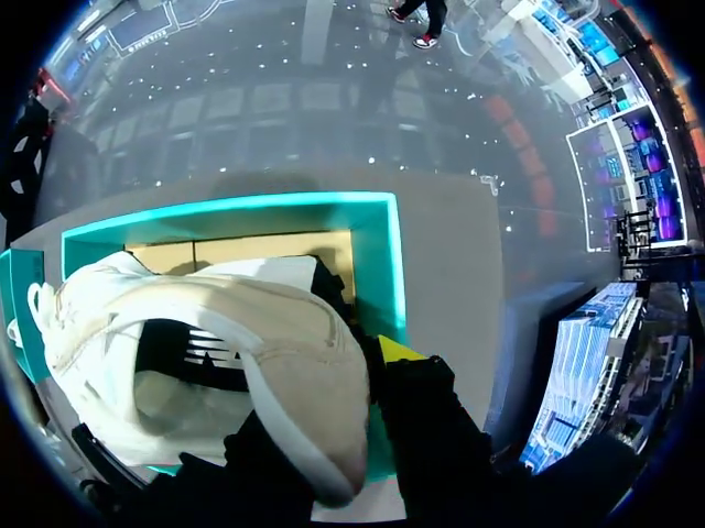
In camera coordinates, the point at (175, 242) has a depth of 24.3 centimeters.
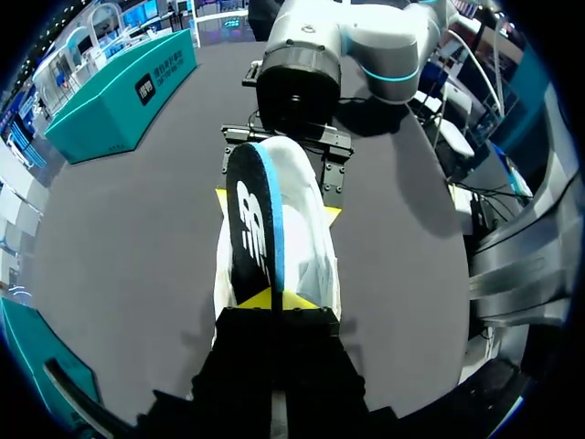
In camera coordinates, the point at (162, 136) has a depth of 27.8 centimeters.
